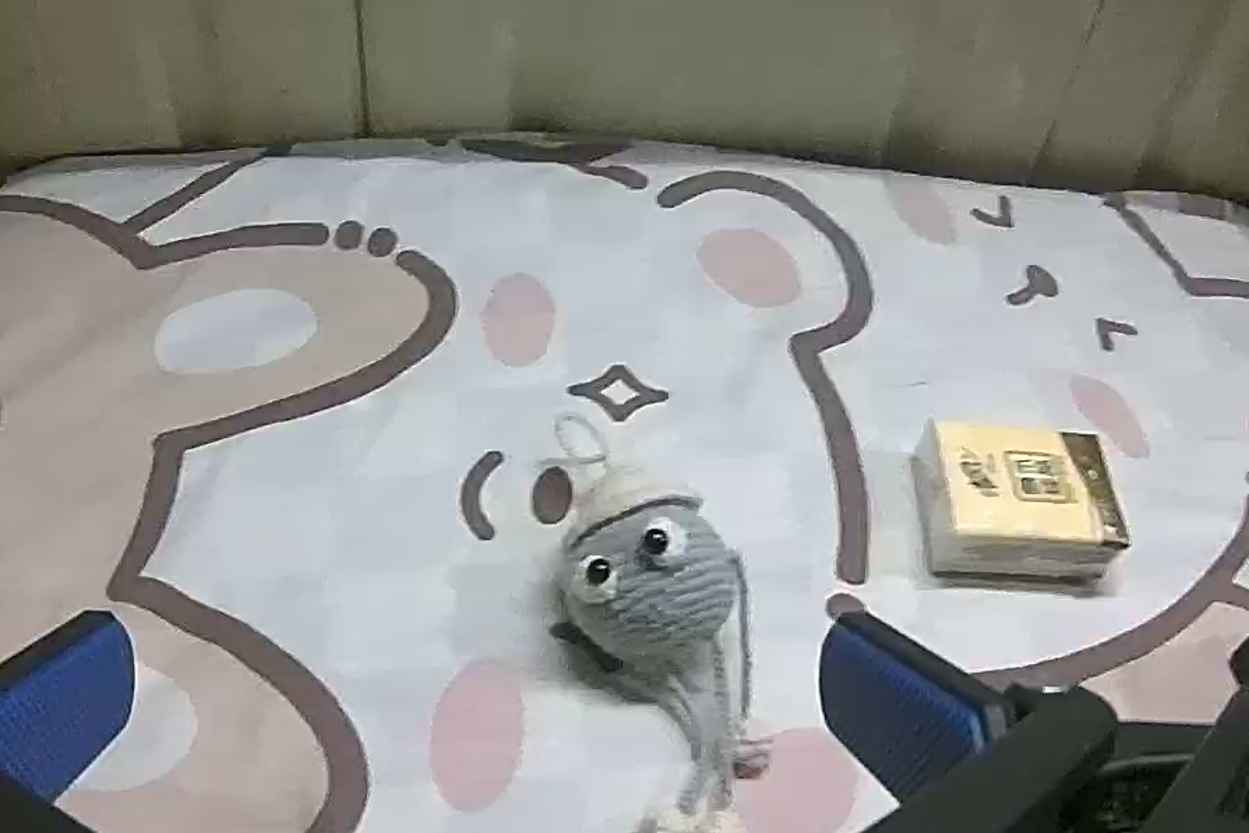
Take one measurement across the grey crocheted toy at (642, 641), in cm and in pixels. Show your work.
True size ≈ 6.2 cm
Edge pixels: (566, 650), (751, 629)
Size in pixels = √((751 - 566)² + (650 - 629)²) = 186 px
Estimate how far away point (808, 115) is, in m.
0.478
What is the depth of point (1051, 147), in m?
0.485
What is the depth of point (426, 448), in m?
0.380
